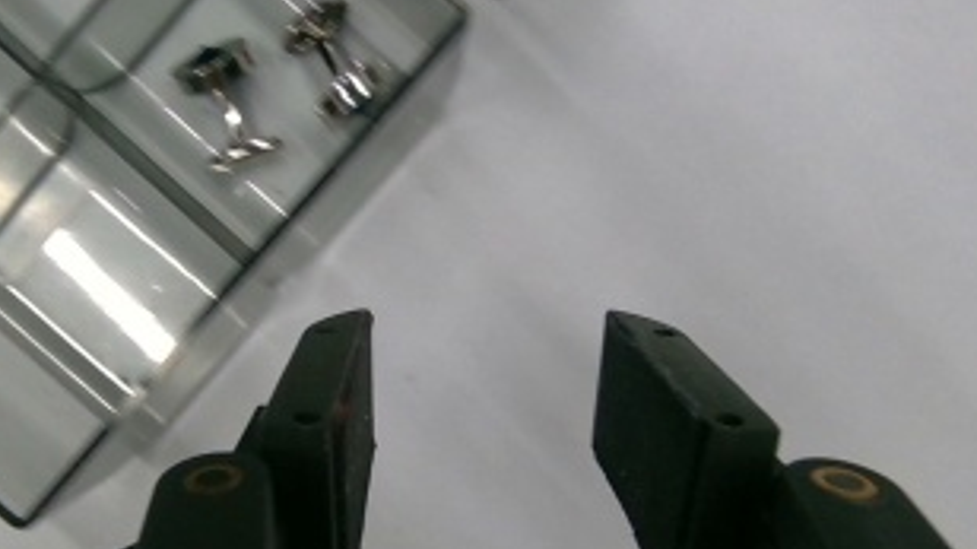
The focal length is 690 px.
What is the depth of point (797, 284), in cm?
16.1
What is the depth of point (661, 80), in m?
0.157
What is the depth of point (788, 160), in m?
0.159
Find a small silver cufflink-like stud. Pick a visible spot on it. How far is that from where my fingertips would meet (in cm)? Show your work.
Where the fingertips would meet: pixel (481, 395), depth: about 11.2 cm
Small silver cufflink-like stud: pixel (312, 33), depth: about 15.5 cm
Forward = object depth - fingertip depth = 15.5 - 11.2 = 4.3 cm
Right of the fingertips: about -3.5 cm
Down from the fingertips: about -7.9 cm
Straight-line distance = sqrt(forward^2 + right^2 + down^2) = sqrt(4.3^2 + (-3.5)^2 + (-7.9)^2) = 9.7 cm
